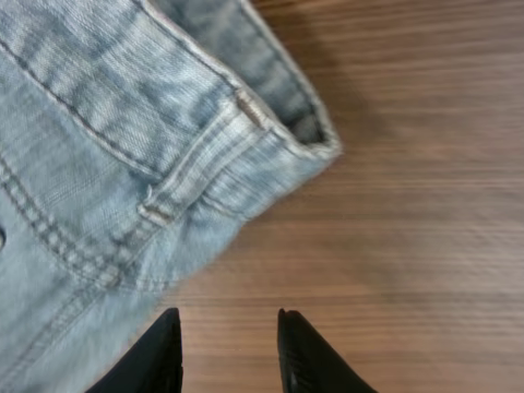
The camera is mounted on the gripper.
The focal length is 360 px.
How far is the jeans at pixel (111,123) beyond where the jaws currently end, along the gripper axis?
7.6 cm
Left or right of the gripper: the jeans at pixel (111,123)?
Left
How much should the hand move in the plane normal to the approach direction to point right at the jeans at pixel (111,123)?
5.3 cm to the left / 3.7 cm up
